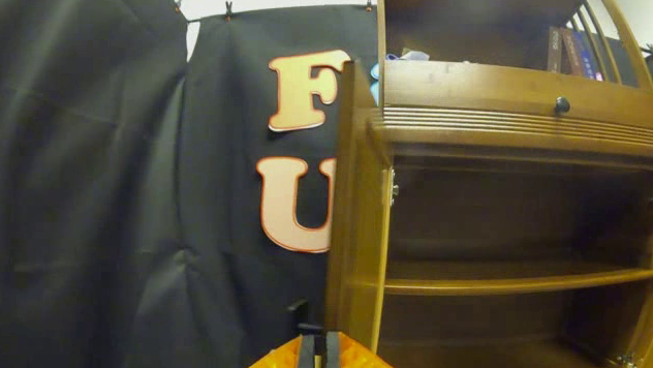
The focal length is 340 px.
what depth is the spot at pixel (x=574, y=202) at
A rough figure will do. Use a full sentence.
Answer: In this image, the depth of the spot at pixel (x=574, y=202) is roughly 73 cm.
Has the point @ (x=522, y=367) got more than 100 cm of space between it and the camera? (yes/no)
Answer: no
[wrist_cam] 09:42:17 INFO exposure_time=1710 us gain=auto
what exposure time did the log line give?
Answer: 1710 us
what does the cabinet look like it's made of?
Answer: It looks like it's made of varnished wood.
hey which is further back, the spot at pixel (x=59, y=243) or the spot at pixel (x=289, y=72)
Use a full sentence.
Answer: Of the spot at pixel (x=59, y=243) and the spot at pixel (x=289, y=72), the one with the larger depth is the spot at pixel (x=289, y=72).
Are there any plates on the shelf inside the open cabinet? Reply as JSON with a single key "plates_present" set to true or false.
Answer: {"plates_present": false}
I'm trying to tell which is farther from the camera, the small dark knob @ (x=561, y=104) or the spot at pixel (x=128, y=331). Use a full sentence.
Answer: Of the small dark knob @ (x=561, y=104) and the spot at pixel (x=128, y=331), the more distant from the viewpoint is the spot at pixel (x=128, y=331).
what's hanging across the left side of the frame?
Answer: It's a large black sheet, hung up like a backdrop.
